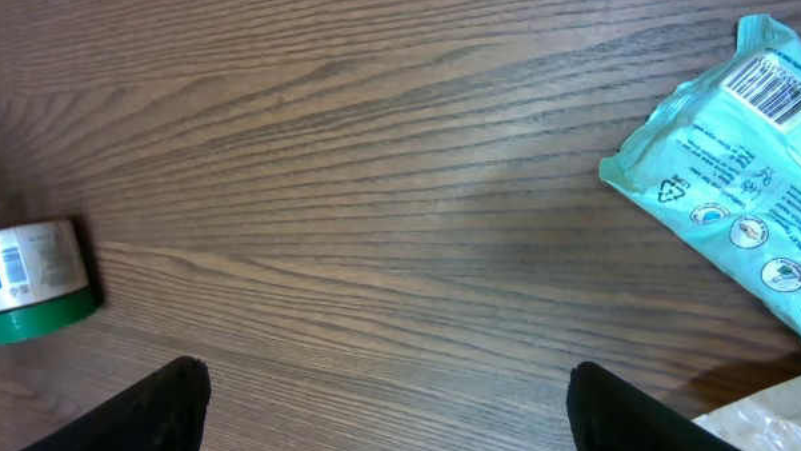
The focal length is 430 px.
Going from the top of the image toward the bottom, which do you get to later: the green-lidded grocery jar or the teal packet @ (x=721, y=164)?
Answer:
The green-lidded grocery jar
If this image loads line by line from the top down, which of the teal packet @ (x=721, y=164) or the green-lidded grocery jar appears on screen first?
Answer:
The teal packet
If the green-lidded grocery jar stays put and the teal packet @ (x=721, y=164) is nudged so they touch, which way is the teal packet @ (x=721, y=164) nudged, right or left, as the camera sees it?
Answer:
Left
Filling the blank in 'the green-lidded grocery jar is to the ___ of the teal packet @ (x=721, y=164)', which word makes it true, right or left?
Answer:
Left
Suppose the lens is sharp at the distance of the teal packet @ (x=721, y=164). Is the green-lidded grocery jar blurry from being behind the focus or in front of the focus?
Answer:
Behind the focus
